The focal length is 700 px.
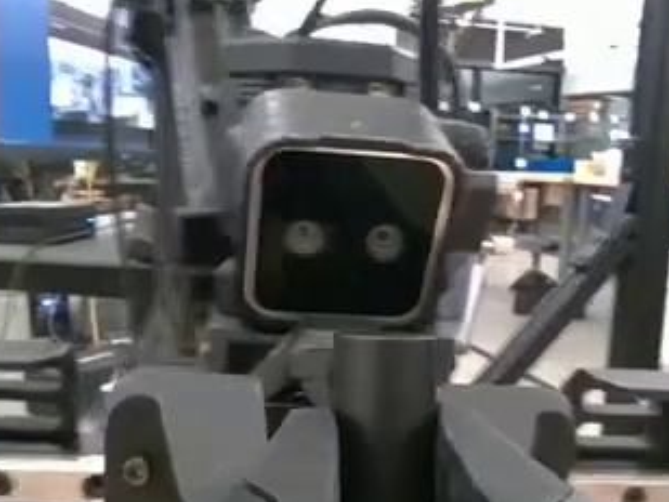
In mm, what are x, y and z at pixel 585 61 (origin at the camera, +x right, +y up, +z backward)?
(1815, 1361, -5204)

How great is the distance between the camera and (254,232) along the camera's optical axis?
0.16 m

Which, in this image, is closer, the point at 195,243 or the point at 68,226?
the point at 195,243

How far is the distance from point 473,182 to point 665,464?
8.6 cm

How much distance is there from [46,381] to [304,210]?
2.59 inches

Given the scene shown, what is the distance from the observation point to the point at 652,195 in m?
0.54

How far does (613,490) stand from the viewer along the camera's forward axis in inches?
6.48

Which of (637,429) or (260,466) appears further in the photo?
(637,429)

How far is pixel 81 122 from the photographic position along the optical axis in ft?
3.48

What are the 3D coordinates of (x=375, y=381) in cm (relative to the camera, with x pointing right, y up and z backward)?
(0.6, -2.0, -10.5)

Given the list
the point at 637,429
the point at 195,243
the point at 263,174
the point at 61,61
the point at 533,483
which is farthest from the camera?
the point at 61,61

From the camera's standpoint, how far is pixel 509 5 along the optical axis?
520.4cm

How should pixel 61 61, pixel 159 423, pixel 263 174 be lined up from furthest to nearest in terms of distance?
1. pixel 61 61
2. pixel 263 174
3. pixel 159 423

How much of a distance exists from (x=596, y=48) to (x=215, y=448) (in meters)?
5.60

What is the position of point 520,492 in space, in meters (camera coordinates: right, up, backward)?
(0.020, -0.026, -0.073)

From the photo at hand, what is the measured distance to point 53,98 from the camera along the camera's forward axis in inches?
39.19

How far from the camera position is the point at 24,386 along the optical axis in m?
0.14

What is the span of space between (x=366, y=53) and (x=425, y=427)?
14.8 cm

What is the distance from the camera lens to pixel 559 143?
530.3 centimetres

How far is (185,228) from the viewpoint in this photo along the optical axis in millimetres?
265

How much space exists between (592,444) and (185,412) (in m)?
0.10

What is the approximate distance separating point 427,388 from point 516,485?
0.03 meters
